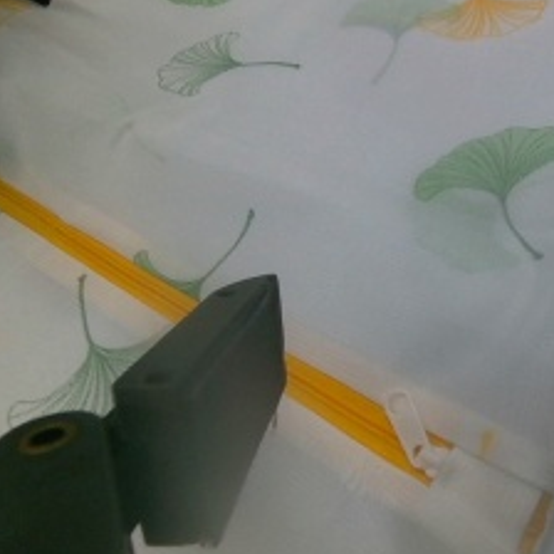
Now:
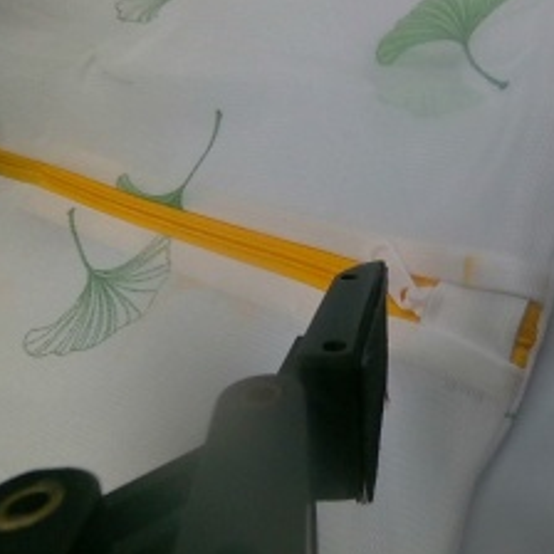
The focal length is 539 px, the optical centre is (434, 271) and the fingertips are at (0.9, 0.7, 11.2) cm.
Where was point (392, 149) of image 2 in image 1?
[416, 291]
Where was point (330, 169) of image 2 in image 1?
[352, 298]
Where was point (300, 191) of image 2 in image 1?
[319, 316]
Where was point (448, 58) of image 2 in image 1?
[486, 209]
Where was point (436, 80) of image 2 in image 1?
[472, 230]
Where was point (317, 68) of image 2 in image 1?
[353, 186]
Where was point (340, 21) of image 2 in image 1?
[381, 143]
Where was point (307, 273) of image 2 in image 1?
[321, 403]
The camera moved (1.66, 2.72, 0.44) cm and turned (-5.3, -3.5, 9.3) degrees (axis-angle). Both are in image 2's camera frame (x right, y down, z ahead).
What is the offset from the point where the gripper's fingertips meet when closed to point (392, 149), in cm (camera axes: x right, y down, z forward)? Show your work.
In image 1: (416, 291)
Lens distortion: small
With the camera's turn undone = (416, 291) rotated by (5.3, 3.5, -9.3) degrees = (448, 241)
Shift in y = 241 - 149 = 92 px
Pixels from centre = 241 - 271 = -30 px
Depth = (focal length * move down - pixels from centre * move ahead) / shift = (539 * 2.72 - (-30) * 0.44) / 92 = (1466.08 - (-13.2)) / 92 = 1479.28 / 92 = 16.1 cm
Right of the camera = (x - centre x) * depth / focal length = (392 - 434) * 16.1 / 539 = -1.3 cm
Down from the camera = (y - centre y) * depth / focal length = (149 - 271) * 16.1 / 539 = -3.6 cm
From the fingertips = (right, down, depth) - fingertips = (-1.3, -3.6, 16.1) - (0.9, 0.7, 11.2) = (-2.2, -4.3, 4.9) cm
Between the fingers? no
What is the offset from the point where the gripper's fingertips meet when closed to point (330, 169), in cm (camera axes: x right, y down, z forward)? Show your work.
In image 1: (352, 298)
Lens distortion: small
With the camera's turn undone = (352, 298) rotated by (5.3, 3.5, -9.3) degrees = (387, 258)
Shift in y = 258 - 169 = 89 px
Pixels from centre = 258 - 271 = -13 px
Depth = (focal length * move down - pixels from centre * move ahead) / shift = (539 * 2.72 - (-13) * 0.44) / 89 = (1466.08 - (-5.72)) / 89 = 1471.8 / 89 = 16.5 cm
Right of the camera = (x - centre x) * depth / focal length = (330 - 434) * 16.5 / 539 = -3.2 cm
Down from the camera = (y - centre y) * depth / focal length = (169 - 271) * 16.5 / 539 = -3.1 cm
From the fingertips = (right, down, depth) - fingertips = (-3.2, -3.1, 16.5) - (0.9, 0.7, 11.2) = (-4.1, -3.8, 5.3) cm
Between the fingers? no
